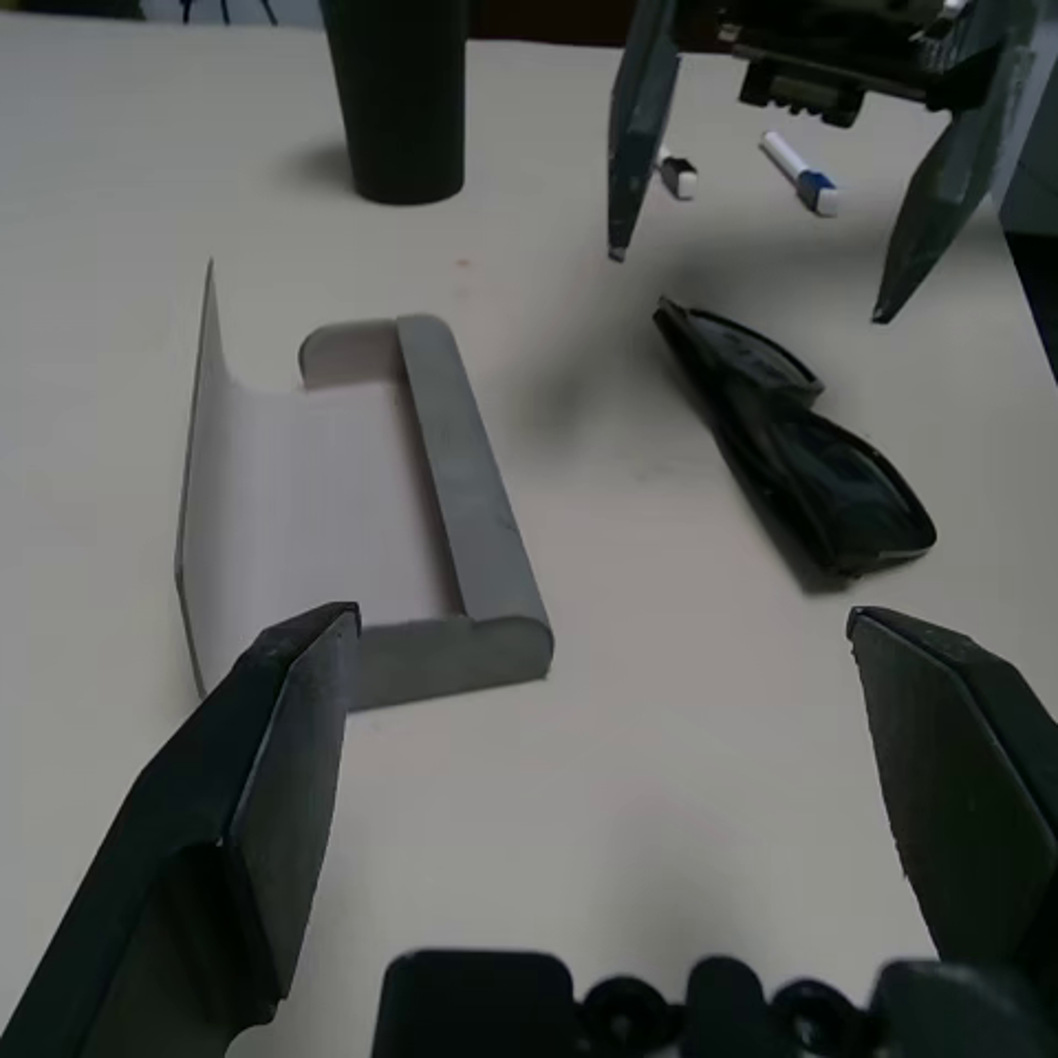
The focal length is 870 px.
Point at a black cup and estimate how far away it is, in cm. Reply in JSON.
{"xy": [400, 49], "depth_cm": 39.7}
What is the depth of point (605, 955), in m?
0.169
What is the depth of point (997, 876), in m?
0.080
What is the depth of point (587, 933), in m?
0.173
